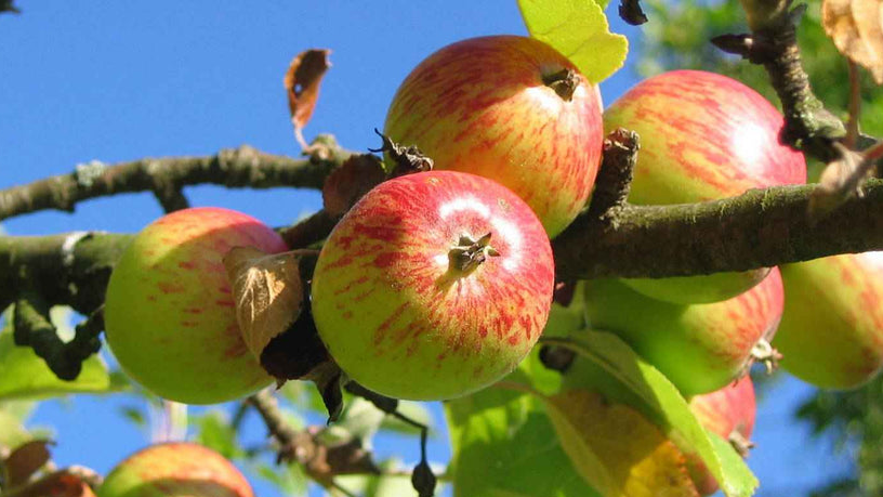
Q1. From this photo, how wide is the ripe apple at pixel (433, 285)?
1: 40 millimeters
2: 66 millimeters
A1. 2

Q2. How far away from the viewer does the green leaf at pixel (18, 375) sit?
1: 397 millimeters
2: 1371 millimeters
3: 738 millimeters
4: 2549 millimeters
A2. 3

Q3. Estimate the distance between the camera and the ripe apple at pixel (433, 285).
1: 800 millimeters
2: 467 millimeters
A3. 2

